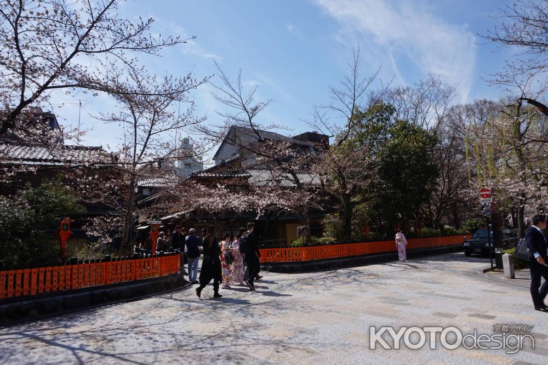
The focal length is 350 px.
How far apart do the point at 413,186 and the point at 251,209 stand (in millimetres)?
9368

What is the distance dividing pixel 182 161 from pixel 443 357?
1181 cm

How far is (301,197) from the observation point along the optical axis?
17094 mm

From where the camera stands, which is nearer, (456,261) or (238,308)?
(238,308)

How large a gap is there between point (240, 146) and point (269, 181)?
2.60 meters

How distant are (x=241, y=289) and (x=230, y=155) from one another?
27.9m

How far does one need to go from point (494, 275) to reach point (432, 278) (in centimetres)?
203

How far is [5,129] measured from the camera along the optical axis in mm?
8008

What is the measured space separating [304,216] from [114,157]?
367 inches

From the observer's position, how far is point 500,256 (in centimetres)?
1288

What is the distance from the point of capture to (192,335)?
5.87 metres

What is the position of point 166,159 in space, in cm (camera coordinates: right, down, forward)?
(-352, -75, 1165)

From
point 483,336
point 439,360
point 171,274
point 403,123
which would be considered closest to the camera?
point 439,360

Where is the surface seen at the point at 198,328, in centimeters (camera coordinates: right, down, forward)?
(-134, 257, 625)

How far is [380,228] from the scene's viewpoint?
2291 cm

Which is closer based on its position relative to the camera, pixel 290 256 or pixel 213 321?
pixel 213 321

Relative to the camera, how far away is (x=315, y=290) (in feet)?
33.2

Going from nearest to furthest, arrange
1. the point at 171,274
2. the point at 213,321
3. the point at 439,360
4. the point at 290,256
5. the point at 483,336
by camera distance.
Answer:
the point at 439,360 < the point at 483,336 < the point at 213,321 < the point at 171,274 < the point at 290,256

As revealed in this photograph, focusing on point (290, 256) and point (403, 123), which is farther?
point (403, 123)

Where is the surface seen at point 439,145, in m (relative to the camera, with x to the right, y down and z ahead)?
(12.75, -2.85, 27.31)

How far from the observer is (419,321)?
6.30 m

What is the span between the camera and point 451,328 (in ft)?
19.3

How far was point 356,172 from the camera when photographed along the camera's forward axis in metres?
20.0
